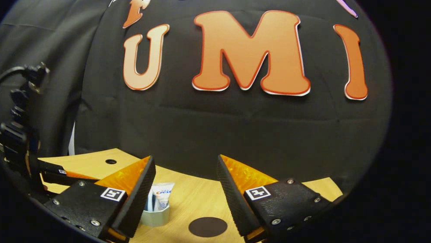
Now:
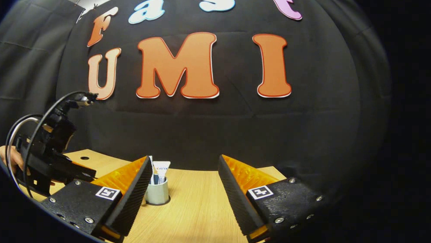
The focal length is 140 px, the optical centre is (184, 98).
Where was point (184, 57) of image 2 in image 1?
[265, 37]
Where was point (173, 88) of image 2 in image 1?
[249, 78]
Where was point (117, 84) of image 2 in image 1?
[163, 70]
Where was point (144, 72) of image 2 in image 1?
[206, 54]
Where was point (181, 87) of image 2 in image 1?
[261, 78]
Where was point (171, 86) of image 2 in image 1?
[248, 75]
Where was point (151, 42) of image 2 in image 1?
[215, 17]
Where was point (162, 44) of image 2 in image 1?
[231, 19]
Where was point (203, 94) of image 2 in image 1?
[290, 90]
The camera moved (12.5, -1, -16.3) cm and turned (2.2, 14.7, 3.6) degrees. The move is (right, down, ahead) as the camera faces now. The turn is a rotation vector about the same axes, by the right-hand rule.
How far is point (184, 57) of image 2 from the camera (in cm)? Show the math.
In image 1: (265, 37)
Lens distortion: too large to triangulate
Depth by eye ≈ 52.5 cm
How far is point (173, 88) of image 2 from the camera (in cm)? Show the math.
In image 1: (249, 78)
Lens distortion: too large to triangulate
Depth by eye ≈ 54.0 cm
